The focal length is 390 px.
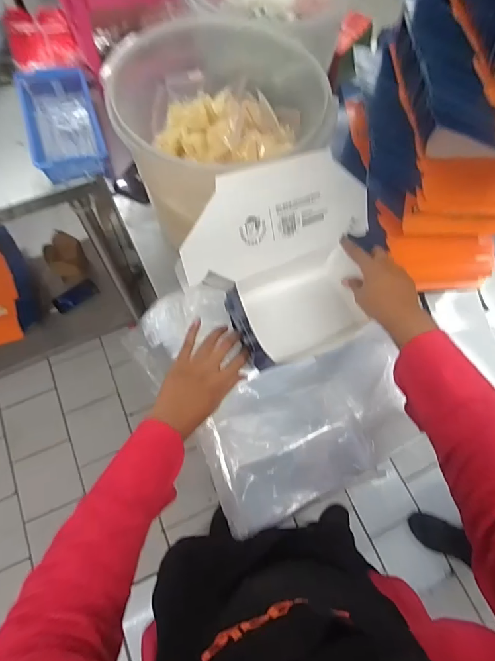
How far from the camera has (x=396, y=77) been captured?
0.567 metres

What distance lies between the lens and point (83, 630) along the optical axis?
0.307 m

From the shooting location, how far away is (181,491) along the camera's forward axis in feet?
4.156

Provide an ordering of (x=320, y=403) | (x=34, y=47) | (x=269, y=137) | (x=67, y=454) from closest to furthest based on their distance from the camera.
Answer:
(x=320, y=403)
(x=269, y=137)
(x=34, y=47)
(x=67, y=454)

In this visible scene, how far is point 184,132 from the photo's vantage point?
0.632 m

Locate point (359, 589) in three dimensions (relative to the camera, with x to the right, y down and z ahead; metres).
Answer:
(0.125, 0.289, 0.432)

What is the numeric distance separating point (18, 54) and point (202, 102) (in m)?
0.500

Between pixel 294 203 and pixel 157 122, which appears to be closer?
pixel 294 203

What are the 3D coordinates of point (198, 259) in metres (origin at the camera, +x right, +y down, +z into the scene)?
(-0.057, -0.082, 0.449)

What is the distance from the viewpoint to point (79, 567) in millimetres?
337

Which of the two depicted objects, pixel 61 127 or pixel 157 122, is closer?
pixel 157 122

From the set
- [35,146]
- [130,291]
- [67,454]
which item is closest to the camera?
[35,146]

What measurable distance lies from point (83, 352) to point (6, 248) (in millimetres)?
416

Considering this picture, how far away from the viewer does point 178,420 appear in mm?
464

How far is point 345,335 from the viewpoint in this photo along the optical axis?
1.956 feet

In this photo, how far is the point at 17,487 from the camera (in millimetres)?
1240

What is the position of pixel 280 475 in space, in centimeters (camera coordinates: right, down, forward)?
(4.6, 19.9, 53.0)

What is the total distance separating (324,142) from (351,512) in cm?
114.9

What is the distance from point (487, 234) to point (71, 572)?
27.47 inches

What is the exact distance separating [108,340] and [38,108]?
2.537 feet

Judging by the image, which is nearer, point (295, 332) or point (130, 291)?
point (295, 332)

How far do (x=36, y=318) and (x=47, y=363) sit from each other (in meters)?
0.177

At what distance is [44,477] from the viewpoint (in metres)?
1.264
